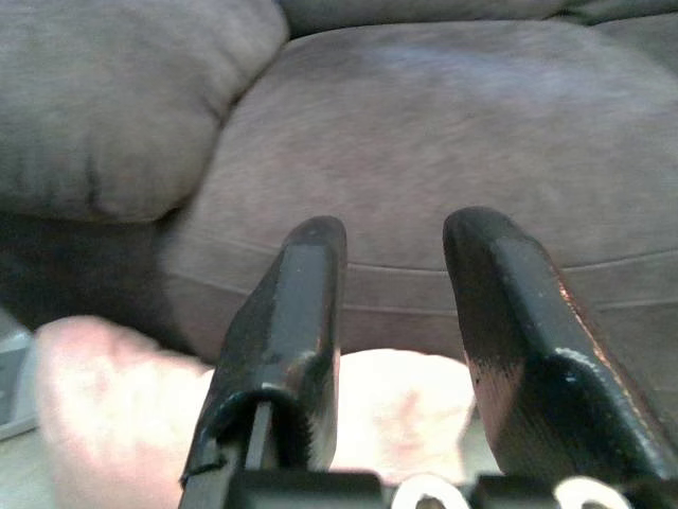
Between the surface at [607, 87] and the surface at [455, 51], the one that comes first in depth is the surface at [607, 87].
Seen from the camera, the surface at [183, 332] lies at a depth of thirty-nine centimetres.
The depth of the pillow located at [126, 415] is thirty-six centimetres.
